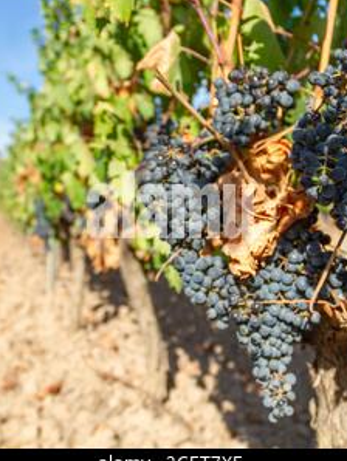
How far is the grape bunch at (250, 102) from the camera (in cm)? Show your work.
Edges: (214, 93), (298, 93)
Actual span: about 7.2 cm
Span in pixels = 298 - 214 = 84 px
Focal length: about 600 px
Depth = focal length * actual span / span in pixels = 600 * 7.2 / 84 = 51.4 cm
